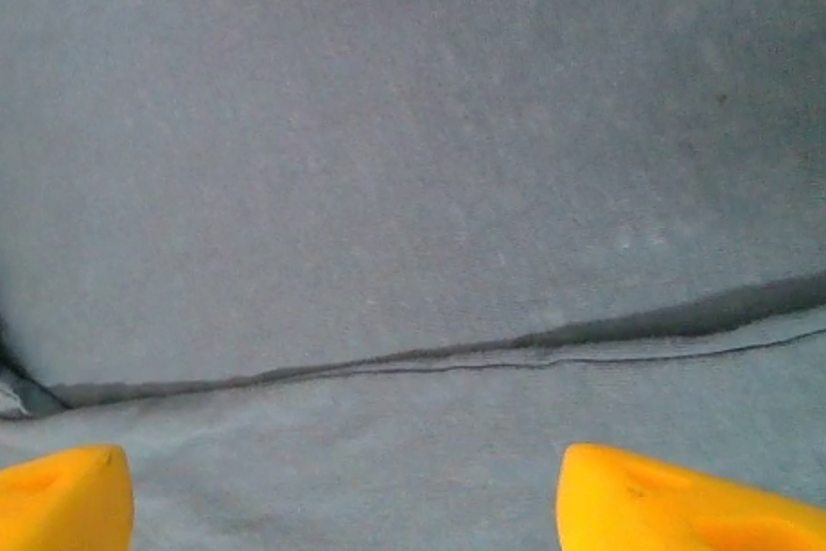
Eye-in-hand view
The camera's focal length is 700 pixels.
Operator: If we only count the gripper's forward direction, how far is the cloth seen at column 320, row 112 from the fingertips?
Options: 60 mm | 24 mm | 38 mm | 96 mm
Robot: 96 mm
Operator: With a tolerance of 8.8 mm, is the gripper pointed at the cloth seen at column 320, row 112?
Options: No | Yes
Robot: No
